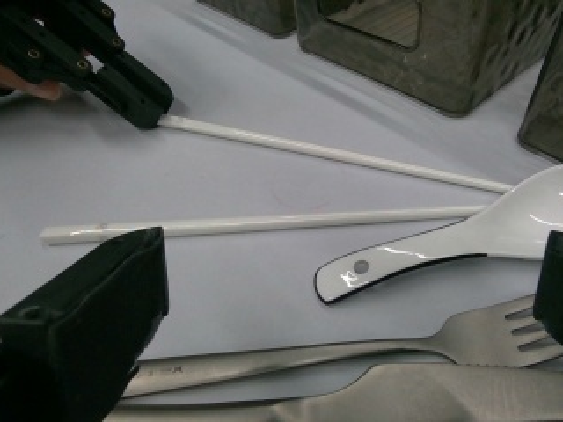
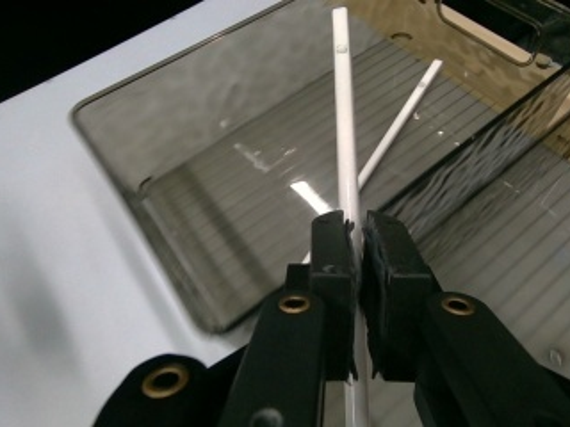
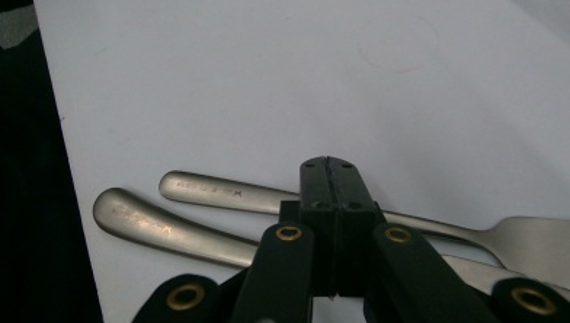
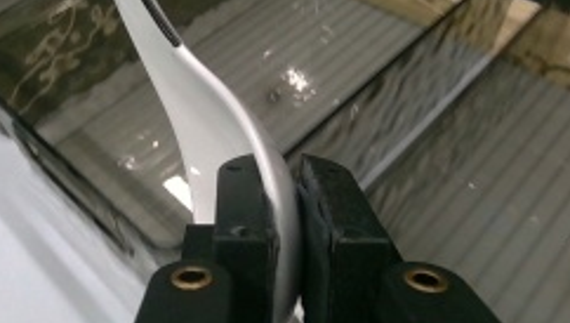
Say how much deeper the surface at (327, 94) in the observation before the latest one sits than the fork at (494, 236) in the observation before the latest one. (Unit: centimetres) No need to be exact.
4 cm
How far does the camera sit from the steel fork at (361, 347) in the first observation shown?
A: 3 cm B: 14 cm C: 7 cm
B: 14 cm
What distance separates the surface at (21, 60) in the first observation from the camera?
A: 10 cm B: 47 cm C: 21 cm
C: 21 cm
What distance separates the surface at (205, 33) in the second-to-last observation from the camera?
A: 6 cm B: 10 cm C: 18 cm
C: 18 cm
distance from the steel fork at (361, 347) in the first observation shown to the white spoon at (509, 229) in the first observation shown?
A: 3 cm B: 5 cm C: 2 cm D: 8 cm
D: 8 cm
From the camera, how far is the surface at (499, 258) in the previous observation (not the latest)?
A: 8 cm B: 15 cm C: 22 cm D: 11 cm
D: 11 cm
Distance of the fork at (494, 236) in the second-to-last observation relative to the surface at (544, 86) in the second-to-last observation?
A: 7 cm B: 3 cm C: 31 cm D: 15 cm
A: 7 cm
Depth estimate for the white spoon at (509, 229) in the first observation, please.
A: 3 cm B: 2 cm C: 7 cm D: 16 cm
D: 16 cm
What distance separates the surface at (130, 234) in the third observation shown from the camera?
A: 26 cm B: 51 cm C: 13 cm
C: 13 cm
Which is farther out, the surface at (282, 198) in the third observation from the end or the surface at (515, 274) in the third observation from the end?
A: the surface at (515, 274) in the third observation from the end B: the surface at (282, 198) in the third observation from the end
B: the surface at (282, 198) in the third observation from the end
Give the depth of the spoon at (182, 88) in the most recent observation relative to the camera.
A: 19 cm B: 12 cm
B: 12 cm
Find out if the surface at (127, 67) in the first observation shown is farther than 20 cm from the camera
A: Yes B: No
A: Yes
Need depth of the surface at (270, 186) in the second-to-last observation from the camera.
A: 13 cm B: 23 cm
A: 13 cm
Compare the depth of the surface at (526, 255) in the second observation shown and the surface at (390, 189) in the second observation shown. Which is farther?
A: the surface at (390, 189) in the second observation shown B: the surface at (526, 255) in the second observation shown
A: the surface at (390, 189) in the second observation shown
